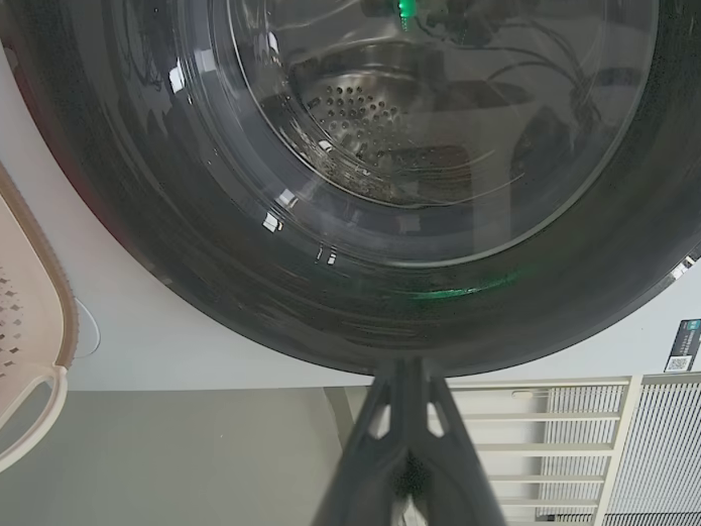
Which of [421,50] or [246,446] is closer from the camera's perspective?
[421,50]

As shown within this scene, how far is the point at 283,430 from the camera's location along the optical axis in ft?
4.247

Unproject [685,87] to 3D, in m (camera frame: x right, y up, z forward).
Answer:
(0.209, 0.111, 0.295)

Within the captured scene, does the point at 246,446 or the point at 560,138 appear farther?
the point at 246,446

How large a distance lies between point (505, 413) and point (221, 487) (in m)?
1.234

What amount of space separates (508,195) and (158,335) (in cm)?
35.9

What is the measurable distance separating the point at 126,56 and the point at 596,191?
324mm

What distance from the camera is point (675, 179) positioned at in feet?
1.029

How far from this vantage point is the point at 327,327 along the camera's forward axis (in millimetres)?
418

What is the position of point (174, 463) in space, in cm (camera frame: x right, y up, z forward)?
(-29.3, -33.9, 82.4)

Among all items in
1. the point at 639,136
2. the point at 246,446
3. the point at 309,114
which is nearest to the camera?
the point at 639,136

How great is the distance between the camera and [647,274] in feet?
1.106

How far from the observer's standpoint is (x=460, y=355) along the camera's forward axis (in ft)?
1.308

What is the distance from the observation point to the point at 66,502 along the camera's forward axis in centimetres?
60.2

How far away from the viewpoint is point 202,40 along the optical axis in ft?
1.236

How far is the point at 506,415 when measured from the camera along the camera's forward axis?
1806mm

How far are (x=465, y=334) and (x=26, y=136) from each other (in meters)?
0.373

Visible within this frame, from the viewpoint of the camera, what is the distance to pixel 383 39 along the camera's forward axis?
37.7cm

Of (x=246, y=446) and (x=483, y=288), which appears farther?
(x=246, y=446)

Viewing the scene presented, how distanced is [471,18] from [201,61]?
0.193m

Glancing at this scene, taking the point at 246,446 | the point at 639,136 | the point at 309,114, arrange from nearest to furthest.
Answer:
1. the point at 639,136
2. the point at 309,114
3. the point at 246,446

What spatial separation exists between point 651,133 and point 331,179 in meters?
0.240

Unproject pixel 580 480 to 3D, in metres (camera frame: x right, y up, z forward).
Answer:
(0.979, -0.920, 1.885)
